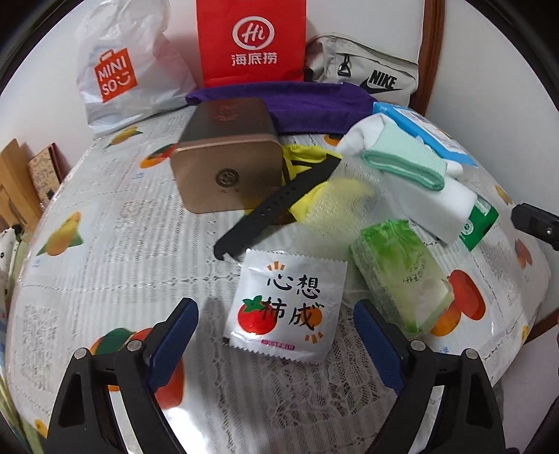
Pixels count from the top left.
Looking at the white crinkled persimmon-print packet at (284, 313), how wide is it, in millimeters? 62 millimetres
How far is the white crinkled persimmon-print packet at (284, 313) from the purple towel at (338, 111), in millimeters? 272 millimetres
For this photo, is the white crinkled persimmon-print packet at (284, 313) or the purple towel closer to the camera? the white crinkled persimmon-print packet
